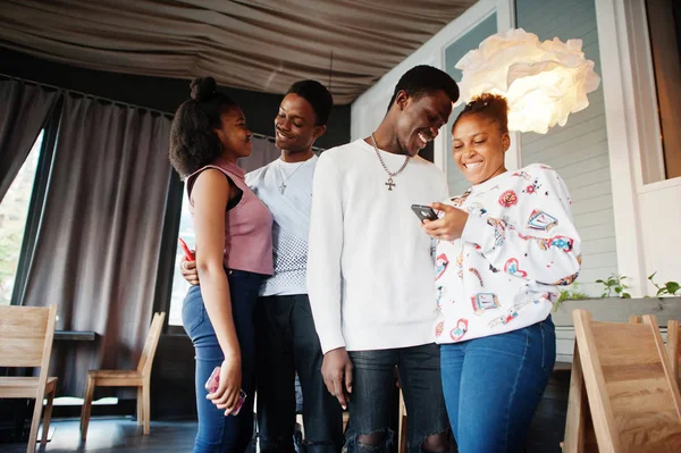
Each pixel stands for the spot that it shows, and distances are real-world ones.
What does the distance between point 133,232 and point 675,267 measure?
4021mm

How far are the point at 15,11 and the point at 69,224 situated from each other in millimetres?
1641

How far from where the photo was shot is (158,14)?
3.84 meters

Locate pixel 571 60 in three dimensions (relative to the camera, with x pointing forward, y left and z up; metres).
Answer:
(2.32, -1.05, 0.75)

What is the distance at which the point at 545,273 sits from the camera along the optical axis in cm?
92

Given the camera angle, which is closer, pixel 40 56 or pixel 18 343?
pixel 18 343

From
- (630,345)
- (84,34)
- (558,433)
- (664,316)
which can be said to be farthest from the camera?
(84,34)

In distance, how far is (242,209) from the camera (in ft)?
3.76

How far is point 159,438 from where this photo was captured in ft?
11.5

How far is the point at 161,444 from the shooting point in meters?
3.33

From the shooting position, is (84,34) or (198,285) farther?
(84,34)

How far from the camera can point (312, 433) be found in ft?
3.53

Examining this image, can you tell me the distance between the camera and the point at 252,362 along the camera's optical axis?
106cm

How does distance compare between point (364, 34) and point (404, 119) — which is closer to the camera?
point (404, 119)

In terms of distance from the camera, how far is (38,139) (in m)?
4.41

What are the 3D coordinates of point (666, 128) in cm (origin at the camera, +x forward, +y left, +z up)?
(288, -184, 55)

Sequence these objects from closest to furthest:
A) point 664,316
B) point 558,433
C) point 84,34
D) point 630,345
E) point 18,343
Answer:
point 630,345 < point 558,433 < point 664,316 < point 18,343 < point 84,34

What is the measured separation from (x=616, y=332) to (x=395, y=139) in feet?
2.00

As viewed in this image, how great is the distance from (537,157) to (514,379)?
2768 millimetres

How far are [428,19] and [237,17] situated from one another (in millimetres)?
1528

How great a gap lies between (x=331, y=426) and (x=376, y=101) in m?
4.53

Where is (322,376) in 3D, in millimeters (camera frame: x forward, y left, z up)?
(1012, 35, -297)

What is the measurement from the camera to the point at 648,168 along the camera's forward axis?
8.92ft
